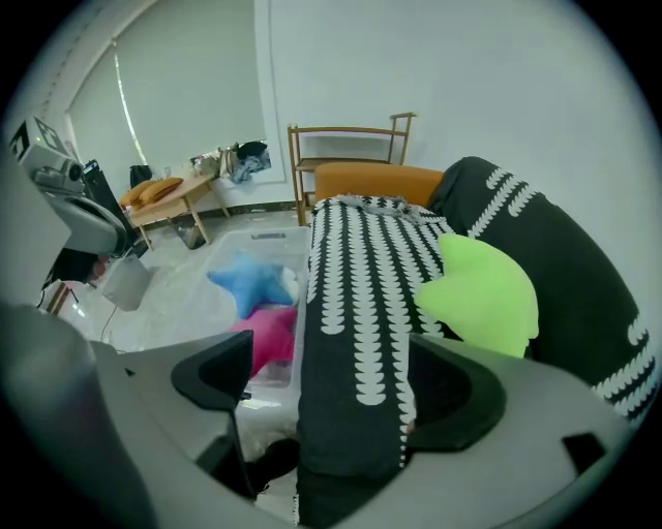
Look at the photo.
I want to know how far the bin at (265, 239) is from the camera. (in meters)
0.746 m
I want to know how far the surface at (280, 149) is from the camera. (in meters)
1.051 m
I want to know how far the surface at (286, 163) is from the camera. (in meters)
1.139 m
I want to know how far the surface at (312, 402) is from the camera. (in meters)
0.218 m
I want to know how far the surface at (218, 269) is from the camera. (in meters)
0.625 m
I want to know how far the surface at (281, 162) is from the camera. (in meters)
1.127 m
